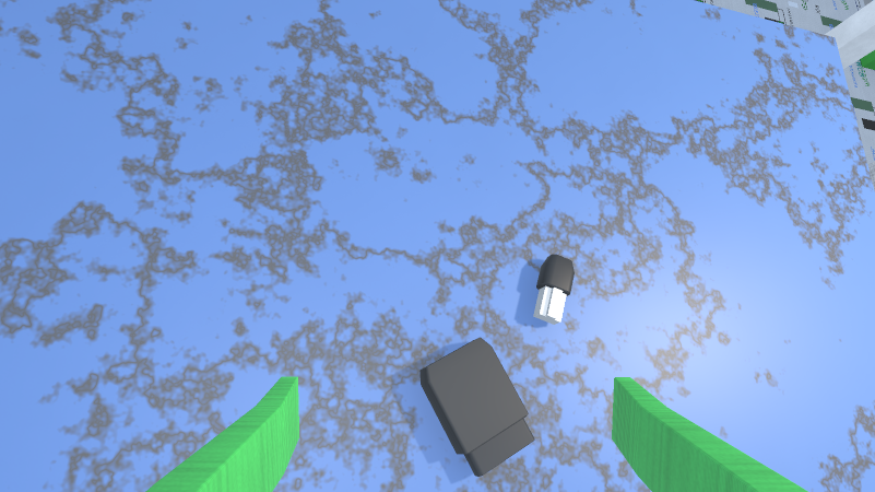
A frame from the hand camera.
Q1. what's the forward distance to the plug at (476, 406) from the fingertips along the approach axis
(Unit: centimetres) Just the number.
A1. 8.9

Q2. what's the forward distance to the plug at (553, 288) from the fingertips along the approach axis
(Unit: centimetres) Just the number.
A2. 12.6

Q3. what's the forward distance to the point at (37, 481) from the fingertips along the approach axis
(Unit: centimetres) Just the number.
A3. 4.4

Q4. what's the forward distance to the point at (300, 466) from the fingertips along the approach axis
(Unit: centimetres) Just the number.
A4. 7.0

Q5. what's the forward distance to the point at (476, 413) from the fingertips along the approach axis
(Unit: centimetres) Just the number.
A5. 8.7

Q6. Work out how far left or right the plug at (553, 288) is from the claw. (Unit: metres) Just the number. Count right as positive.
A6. 0.055

